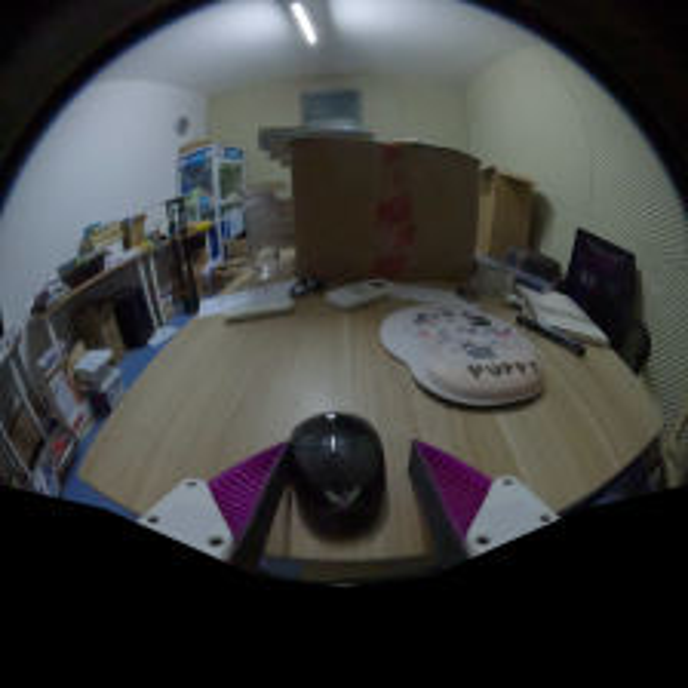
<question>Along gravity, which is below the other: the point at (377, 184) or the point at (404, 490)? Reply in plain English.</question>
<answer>The point at (404, 490) is lower.</answer>
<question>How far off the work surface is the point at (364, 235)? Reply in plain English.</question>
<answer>It's 4.1 inches up.</answer>
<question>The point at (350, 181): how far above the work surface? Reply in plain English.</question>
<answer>It's 8.5 inches up.</answer>
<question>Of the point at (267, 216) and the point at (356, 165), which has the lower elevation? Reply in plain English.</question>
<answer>It's the point at (267, 216).</answer>
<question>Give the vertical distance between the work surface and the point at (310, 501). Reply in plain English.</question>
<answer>It's 0.9 inches up.</answer>
